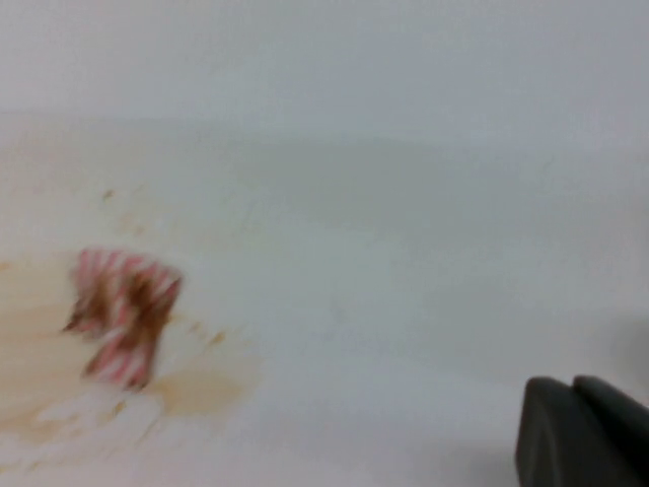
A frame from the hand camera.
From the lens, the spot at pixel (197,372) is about 45 centimetres away.
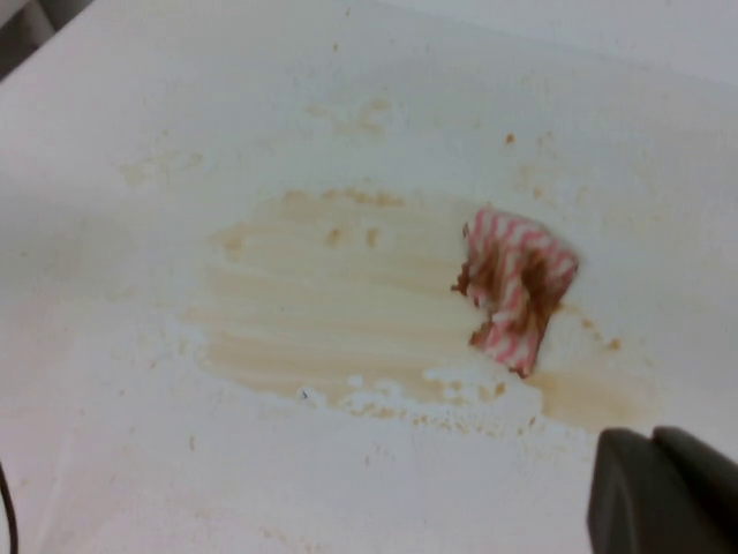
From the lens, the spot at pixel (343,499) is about 43 centimetres away.
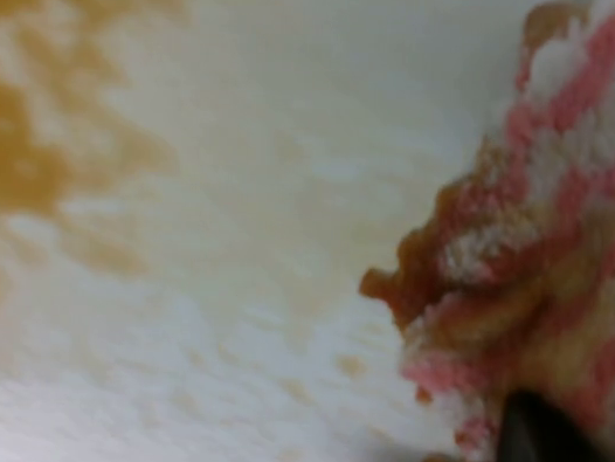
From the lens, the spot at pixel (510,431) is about 11 centimetres away.
